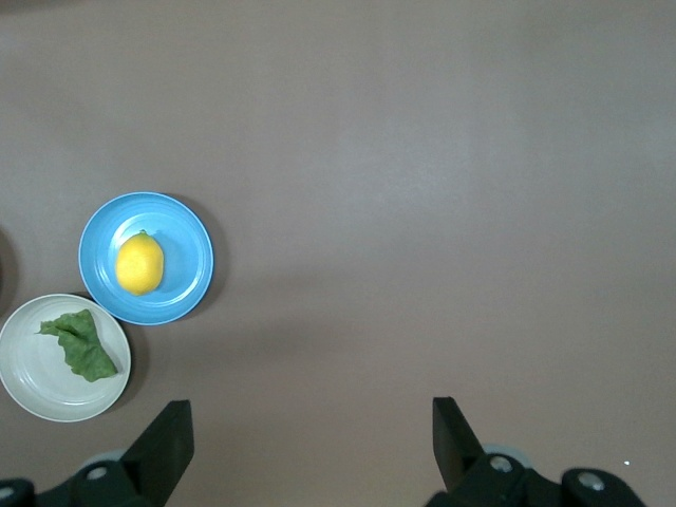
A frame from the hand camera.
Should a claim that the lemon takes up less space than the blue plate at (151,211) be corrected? no
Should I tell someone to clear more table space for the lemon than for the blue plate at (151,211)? no
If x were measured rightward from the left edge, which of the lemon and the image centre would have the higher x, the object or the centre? the centre
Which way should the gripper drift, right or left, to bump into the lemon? left
